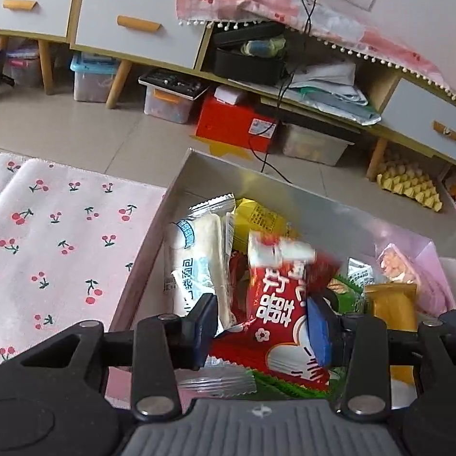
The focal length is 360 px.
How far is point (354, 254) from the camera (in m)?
0.328
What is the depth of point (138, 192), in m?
0.292
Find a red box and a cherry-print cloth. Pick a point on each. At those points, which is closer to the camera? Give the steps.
Red box: at (238, 126), depth ≈ 100.0 cm
Cherry-print cloth: at (0, 252), depth ≈ 20.0 cm
Compare the depths: 20.0 < 100.0
Closer to the camera: cherry-print cloth
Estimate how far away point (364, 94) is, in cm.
107.6
